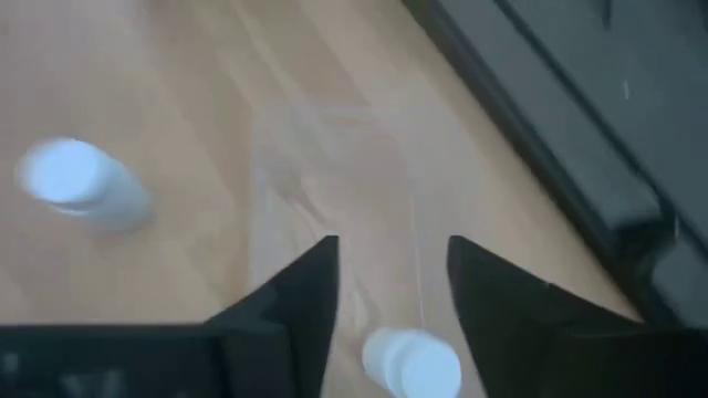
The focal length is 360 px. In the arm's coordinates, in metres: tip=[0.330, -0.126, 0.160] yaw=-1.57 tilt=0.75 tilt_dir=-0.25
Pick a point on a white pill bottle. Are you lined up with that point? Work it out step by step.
White pill bottle: pixel (72, 177)
Going straight down, the gripper lands at: (315, 303)
Offset right in the picture ~ -0.139 m
Offset up in the picture ~ 0.054 m
Picture right, in the arm's axes = (cos(yaw), sin(yaw)) = (cos(-1.57), sin(-1.57)) = (0.001, -1.000)
Picture up, in the arm's axes = (-sin(yaw), cos(yaw)) = (1.000, 0.001)
Move = offset right * picture right + offset up * picture up = -0.139 * (0.001, -1.000) + 0.054 * (1.000, 0.001) = (0.054, 0.139) m
New position = tip + move = (0.330, -0.126) + (0.054, 0.139) = (0.384, 0.013) m
Length of the move = sqrt(0.054**2 + 0.139**2) = 0.149 m
Lined up (within 0.02 m)? 0.149 >= 0.02, so no
